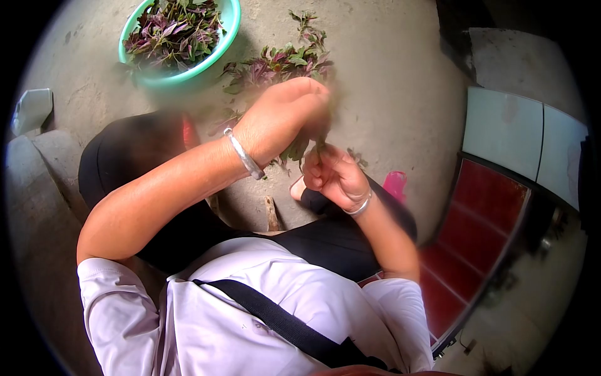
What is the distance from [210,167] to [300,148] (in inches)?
3.67

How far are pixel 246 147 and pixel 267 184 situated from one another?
1.743 ft

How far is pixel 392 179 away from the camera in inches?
33.88

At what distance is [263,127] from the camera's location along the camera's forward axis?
15.0cm

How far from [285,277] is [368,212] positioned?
17.0 centimetres

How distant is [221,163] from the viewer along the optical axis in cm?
15.0

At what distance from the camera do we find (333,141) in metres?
0.723

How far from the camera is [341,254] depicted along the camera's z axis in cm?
41.6

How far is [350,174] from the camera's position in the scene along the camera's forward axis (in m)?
0.259

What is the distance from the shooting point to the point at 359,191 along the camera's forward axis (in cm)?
27.3

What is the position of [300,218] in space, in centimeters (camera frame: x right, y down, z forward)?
(0.7, 13.0, 78.0)

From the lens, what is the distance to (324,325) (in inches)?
6.37

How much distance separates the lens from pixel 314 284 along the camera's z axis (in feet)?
0.683

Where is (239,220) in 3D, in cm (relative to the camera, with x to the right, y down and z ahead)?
(-22.5, 12.8, 69.5)

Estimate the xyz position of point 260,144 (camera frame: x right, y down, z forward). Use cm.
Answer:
(-3.2, -3.4, 15.4)

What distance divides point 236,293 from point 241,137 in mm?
159

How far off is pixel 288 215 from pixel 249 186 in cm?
20.0

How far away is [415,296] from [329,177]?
0.252 m
